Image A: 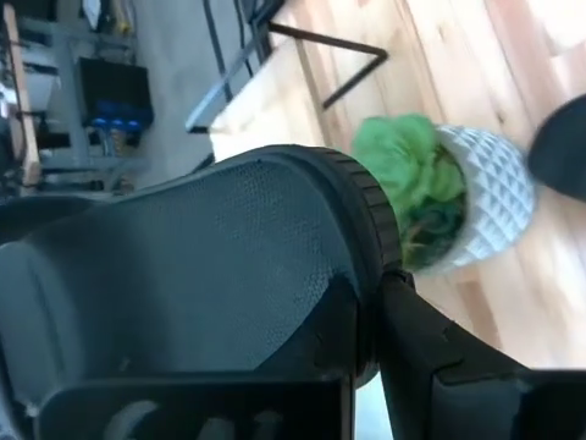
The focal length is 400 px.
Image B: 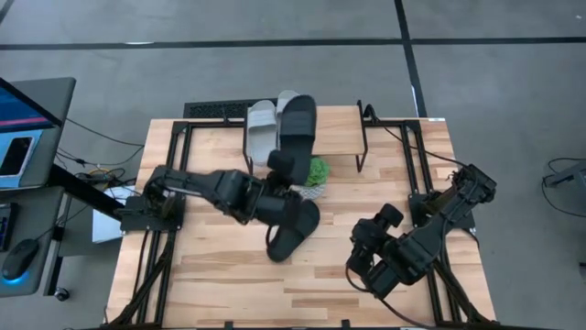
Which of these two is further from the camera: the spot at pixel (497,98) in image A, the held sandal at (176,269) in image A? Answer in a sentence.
Of the pair the spot at pixel (497,98) in image A and the held sandal at (176,269) in image A, the one farther out is the spot at pixel (497,98) in image A.
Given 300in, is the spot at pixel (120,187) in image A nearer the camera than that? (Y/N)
Y
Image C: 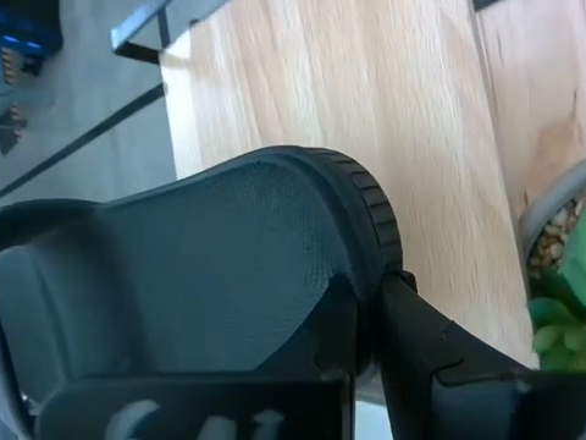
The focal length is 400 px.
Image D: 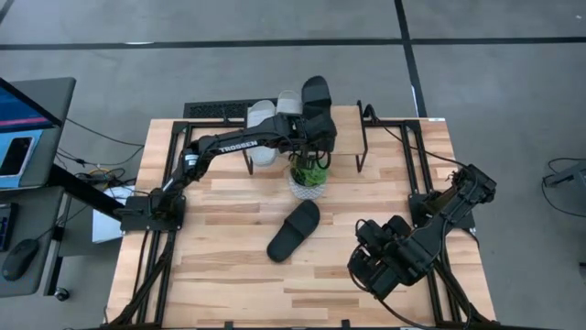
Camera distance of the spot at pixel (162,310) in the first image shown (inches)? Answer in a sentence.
The spot at pixel (162,310) in the first image shown has a depth from the camera of 6.1in.
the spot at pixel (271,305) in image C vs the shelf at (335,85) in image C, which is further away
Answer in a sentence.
Measured from the camera, the farther of the spot at pixel (271,305) in image C and the shelf at (335,85) in image C is the shelf at (335,85) in image C.
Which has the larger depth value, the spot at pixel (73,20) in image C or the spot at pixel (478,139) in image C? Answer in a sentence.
For the spot at pixel (73,20) in image C versus the spot at pixel (478,139) in image C, the deeper object is the spot at pixel (73,20) in image C.
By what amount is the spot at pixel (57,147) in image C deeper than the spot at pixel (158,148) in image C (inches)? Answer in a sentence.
The difference in camera distance, the spot at pixel (57,147) in image C minus the spot at pixel (158,148) in image C, is 34.4in.
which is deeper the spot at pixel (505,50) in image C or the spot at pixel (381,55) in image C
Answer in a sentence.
Between the spot at pixel (505,50) in image C and the spot at pixel (381,55) in image C, the more distant from the lens is the spot at pixel (505,50) in image C.
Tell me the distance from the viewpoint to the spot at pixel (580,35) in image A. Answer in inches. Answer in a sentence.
The spot at pixel (580,35) in image A is at a depth of 12.5in.
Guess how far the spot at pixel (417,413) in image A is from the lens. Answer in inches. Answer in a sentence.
From where the picture was taken, the spot at pixel (417,413) in image A is about 2.5in away.
